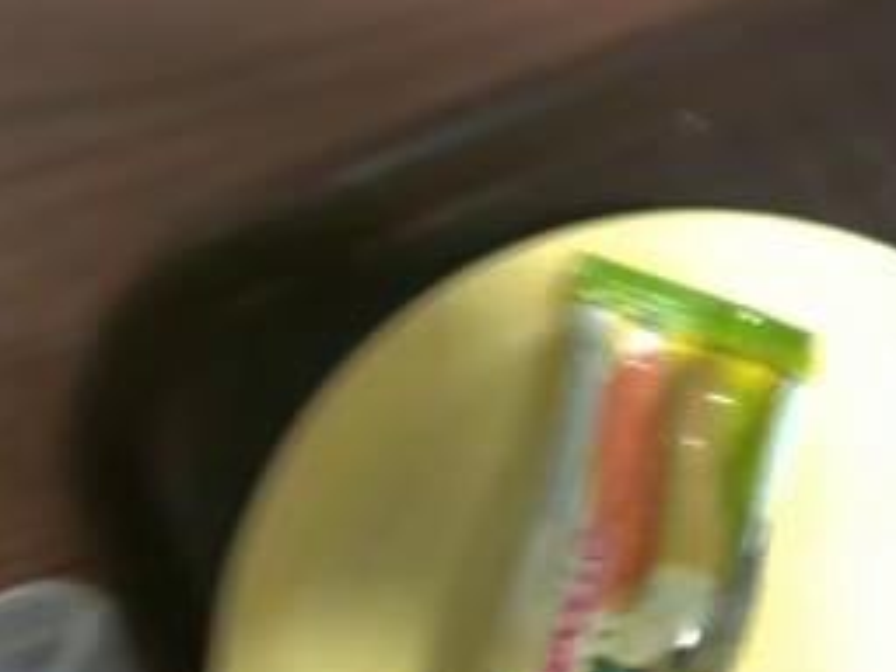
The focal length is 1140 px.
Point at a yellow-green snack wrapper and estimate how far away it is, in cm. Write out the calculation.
Pixel: (635, 579)
Endpoints: (509, 602), (731, 667)
Size in the image = √((731 − 509)² + (667 − 602)²) = 231 px
True size ≈ 4.6 cm
Depth = focal length × true size ÷ size in the image = 1140 × 4.6 ÷ 231 = 22.7 cm
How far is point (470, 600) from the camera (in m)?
0.232
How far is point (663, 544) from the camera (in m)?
0.232
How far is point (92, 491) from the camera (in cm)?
24.2
